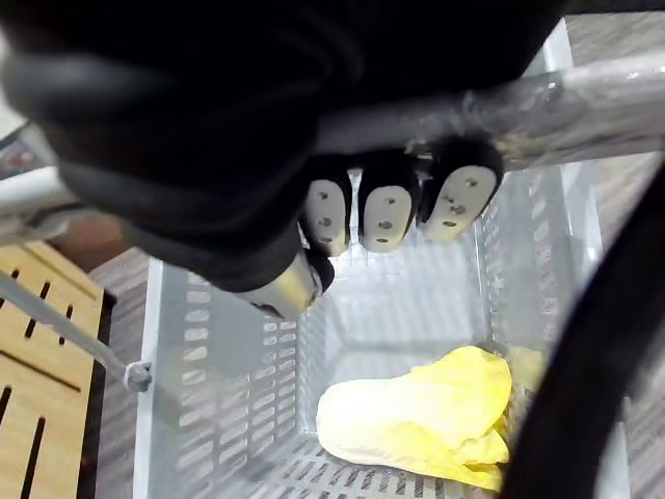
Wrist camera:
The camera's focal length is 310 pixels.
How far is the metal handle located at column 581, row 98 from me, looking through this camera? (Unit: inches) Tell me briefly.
Estimated at 2.5 inches.
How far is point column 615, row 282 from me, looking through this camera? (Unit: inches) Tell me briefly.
Estimated at 3.5 inches.
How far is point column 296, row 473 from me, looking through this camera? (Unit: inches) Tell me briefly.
Estimated at 10.2 inches.
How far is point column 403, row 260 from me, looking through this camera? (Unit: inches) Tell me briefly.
Estimated at 13.4 inches.
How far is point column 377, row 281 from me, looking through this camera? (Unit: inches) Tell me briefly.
Estimated at 13.5 inches.
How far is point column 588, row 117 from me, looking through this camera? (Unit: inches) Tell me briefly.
Estimated at 2.6 inches.
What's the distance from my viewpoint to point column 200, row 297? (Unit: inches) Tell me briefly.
Point column 200, row 297 sits about 9.1 inches away.
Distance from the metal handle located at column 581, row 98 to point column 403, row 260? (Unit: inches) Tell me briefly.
About 11.0 inches.
